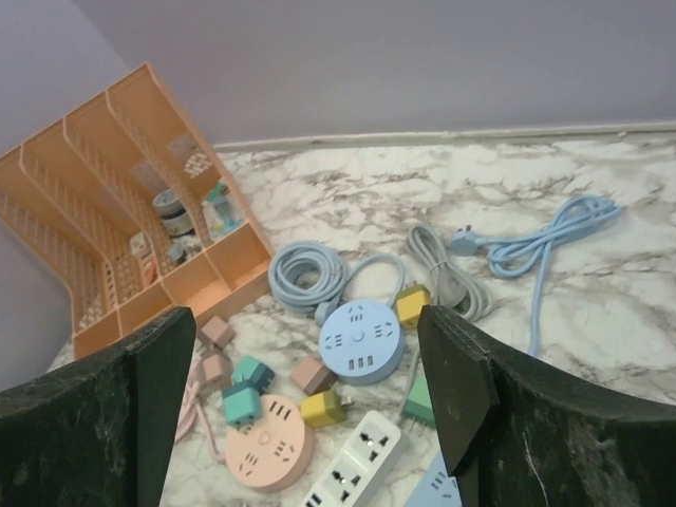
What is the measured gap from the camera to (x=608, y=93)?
0.647 m

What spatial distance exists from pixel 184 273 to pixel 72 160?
29.0 cm

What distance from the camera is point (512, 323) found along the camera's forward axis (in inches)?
21.63

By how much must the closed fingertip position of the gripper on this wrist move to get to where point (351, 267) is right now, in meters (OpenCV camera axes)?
(0.029, 0.002, 0.539)

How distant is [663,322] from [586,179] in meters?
0.226

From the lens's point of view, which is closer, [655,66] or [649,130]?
[655,66]

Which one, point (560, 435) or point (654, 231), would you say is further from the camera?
point (654, 231)

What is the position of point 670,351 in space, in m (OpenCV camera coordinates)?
(0.342, 0.101, 0.474)

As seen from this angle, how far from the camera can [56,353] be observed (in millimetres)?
846

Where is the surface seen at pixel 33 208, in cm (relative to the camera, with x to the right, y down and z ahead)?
(-52.3, -7.7, 76.8)

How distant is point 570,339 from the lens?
1.690 feet

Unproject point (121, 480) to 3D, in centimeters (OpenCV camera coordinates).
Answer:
(-4.4, 4.7, 9.2)

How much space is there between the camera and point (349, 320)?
59.8cm

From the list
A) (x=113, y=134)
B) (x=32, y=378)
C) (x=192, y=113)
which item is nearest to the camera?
(x=113, y=134)

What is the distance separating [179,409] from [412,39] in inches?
26.68

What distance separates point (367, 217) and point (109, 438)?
66.4 cm

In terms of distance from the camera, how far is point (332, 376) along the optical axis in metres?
0.577

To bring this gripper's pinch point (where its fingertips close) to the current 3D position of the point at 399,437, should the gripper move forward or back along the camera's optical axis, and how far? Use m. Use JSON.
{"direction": "forward", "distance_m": 0.338}

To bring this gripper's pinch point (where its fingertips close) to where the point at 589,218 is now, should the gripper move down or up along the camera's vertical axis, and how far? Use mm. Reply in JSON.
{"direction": "up", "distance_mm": 63}

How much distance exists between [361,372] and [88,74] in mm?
770

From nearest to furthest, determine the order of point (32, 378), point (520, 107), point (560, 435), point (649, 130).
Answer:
point (560, 435) < point (649, 130) < point (520, 107) < point (32, 378)

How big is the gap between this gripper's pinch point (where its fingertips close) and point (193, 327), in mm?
38

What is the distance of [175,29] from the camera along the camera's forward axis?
81.6 cm

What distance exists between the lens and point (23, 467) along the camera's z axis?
0.062 meters

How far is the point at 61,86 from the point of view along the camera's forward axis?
32.37 inches

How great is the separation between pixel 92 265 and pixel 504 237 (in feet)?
2.386

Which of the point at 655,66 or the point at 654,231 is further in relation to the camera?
the point at 655,66
